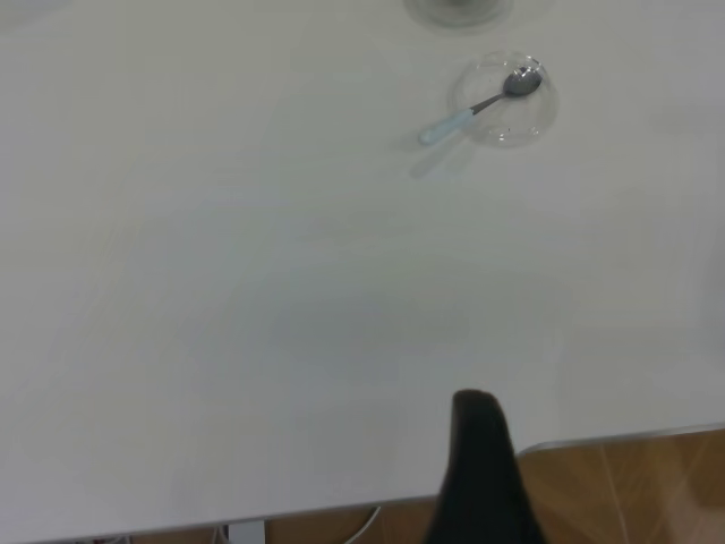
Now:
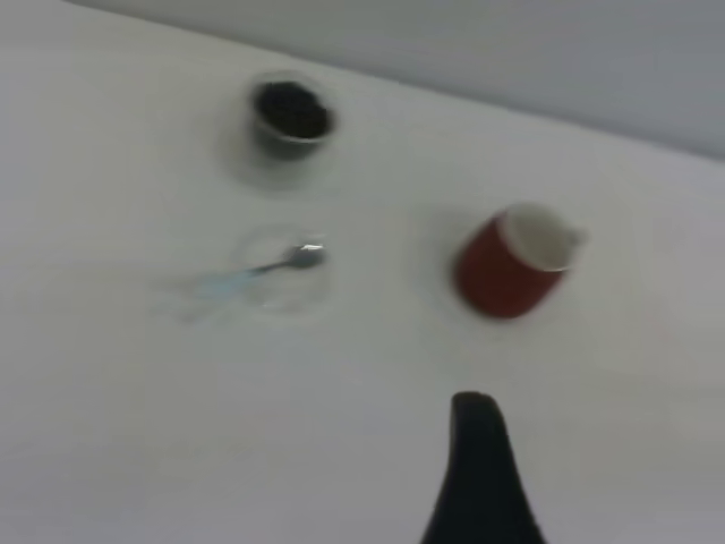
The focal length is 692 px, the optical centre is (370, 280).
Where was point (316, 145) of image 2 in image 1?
out of view
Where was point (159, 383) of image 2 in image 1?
[411, 234]
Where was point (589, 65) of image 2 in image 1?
out of view
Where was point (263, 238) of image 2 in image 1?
[475, 76]
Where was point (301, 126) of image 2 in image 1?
out of view
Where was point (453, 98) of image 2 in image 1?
out of view
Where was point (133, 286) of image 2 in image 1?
[365, 153]
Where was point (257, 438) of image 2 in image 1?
[516, 265]
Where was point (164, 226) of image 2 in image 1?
[378, 91]
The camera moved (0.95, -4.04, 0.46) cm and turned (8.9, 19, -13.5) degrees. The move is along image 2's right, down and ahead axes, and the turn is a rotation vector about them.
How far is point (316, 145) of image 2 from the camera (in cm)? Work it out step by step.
In image 1: out of view, so can't triangulate
Estimated depth: about 59.8 cm
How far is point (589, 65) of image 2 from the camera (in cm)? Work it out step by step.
In image 1: out of view, so can't triangulate
Estimated depth: about 82.8 cm
